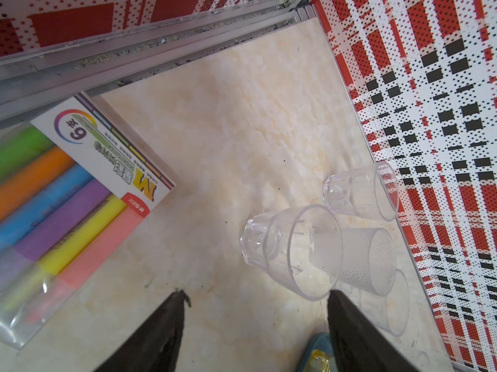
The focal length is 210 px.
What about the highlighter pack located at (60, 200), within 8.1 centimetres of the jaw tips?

no

